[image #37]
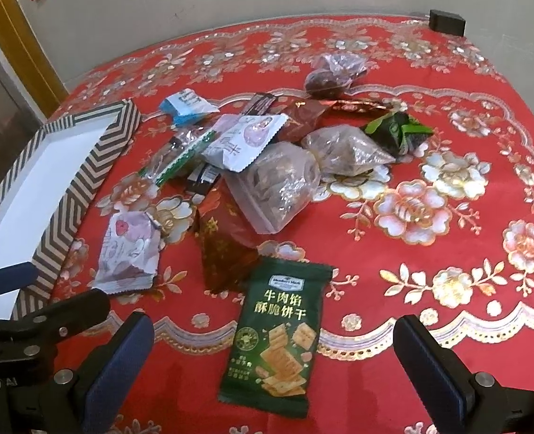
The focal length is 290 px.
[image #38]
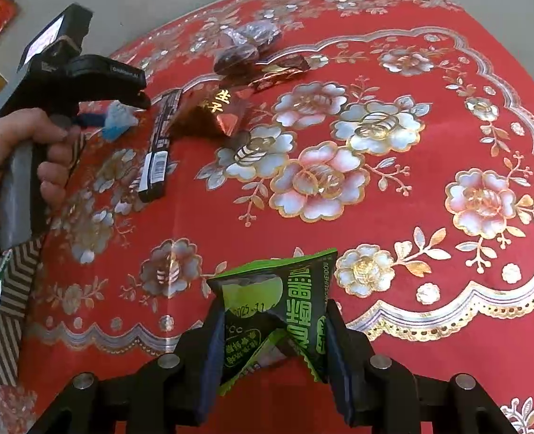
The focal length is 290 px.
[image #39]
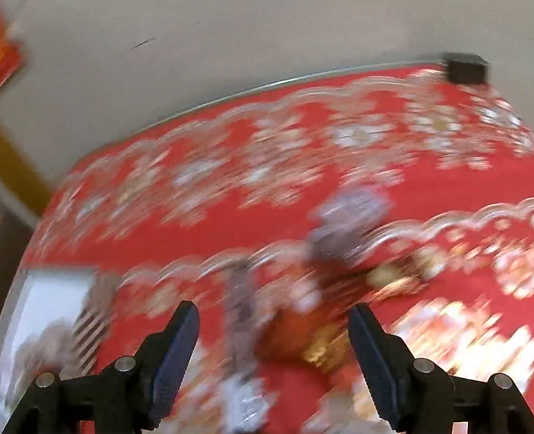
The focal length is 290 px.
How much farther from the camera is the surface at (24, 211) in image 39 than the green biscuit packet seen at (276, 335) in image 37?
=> 414 mm
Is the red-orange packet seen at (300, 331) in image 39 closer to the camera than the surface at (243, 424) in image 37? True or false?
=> false
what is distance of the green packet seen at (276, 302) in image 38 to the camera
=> roughly 103 mm
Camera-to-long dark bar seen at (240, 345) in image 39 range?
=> roughly 194 mm
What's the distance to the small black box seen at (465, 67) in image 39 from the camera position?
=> roughly 312 mm
